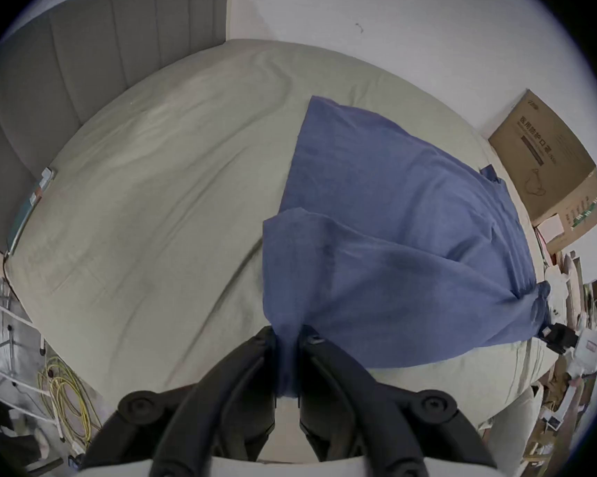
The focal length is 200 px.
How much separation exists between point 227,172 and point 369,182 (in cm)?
16.3

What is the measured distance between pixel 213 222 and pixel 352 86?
47.5cm

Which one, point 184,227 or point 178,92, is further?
point 178,92

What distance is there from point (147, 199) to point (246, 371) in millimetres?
191

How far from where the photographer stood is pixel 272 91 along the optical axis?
0.296 metres

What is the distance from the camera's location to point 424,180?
0.245m

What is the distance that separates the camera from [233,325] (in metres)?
0.134

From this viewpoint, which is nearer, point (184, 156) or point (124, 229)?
point (124, 229)

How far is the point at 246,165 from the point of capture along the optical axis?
202mm

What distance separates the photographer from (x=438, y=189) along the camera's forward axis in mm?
245

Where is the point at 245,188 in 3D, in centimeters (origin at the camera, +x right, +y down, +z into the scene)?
(-5.2, -5.0, 18.7)

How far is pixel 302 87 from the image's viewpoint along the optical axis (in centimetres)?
32.4

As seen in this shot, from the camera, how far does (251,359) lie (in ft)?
0.227

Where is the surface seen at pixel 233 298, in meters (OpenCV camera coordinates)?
(-0.050, 0.047, 0.143)

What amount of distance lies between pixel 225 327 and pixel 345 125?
0.973ft

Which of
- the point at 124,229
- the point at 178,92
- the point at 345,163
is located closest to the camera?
the point at 124,229

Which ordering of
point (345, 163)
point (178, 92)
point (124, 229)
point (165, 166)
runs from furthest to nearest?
point (178, 92) > point (345, 163) > point (165, 166) > point (124, 229)

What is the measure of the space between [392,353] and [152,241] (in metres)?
0.243

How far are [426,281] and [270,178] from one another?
200 millimetres

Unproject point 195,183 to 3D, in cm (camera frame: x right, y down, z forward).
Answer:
(-10.5, -5.7, 17.9)

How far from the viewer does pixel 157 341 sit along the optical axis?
4.39 inches

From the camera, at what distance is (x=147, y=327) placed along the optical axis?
0.114 meters
